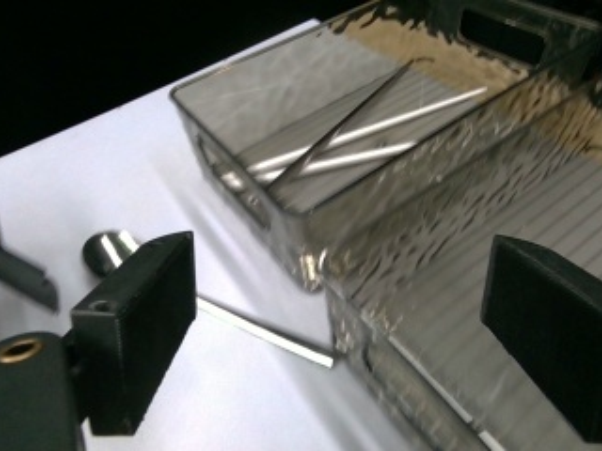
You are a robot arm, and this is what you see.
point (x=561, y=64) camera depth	10.2 inches
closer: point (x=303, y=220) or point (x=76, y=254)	point (x=303, y=220)
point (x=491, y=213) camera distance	10.7 inches
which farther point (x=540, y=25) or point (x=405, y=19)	point (x=405, y=19)
